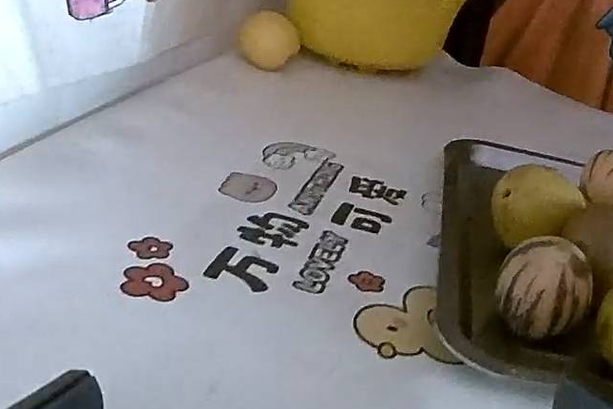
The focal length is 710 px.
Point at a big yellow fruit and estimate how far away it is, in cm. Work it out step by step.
Location: (265, 38)
Edges: (247, 19), (288, 60)
Size in the image = √((288 - 247)² + (60 - 19)²) = 58 px
True size ≈ 5.5 cm
Distance from the camera = focal length · true size / size in the image = 710 · 5.5 / 58 = 67.3 cm
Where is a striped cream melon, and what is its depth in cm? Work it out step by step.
Location: (545, 283)
Edges: (529, 239), (558, 335)
Size in the image = √((558 - 529)² + (335 - 239)²) = 100 px
True size ≈ 4.7 cm
Distance from the camera = focal length · true size / size in the image = 710 · 4.7 / 100 = 33.4 cm
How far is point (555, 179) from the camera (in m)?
0.38
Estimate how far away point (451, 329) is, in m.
0.30
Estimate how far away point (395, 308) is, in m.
0.33
